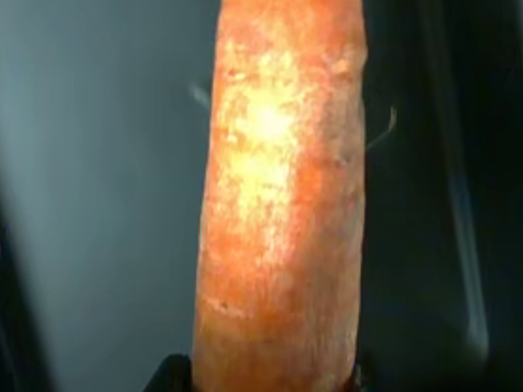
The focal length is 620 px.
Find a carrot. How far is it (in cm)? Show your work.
Pixel: (282, 219)
Edge pixels: (207, 166), (364, 175)
Span in pixels = sqrt((364 - 207)^2 + (175 - 166)^2) = 157 px
Physical span: about 2.1 cm
Distance = focal length * physical span / span in pixels = 620 * 2.1 / 157 = 8.3 cm
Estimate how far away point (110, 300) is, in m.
0.202
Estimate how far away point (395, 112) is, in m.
0.213
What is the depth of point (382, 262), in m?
0.220
